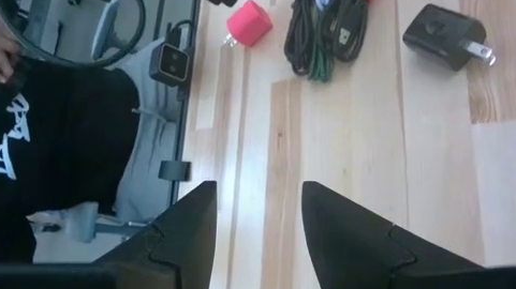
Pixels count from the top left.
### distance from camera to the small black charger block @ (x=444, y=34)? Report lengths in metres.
0.239 m

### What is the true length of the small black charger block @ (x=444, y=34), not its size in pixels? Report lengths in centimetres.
5.9 cm

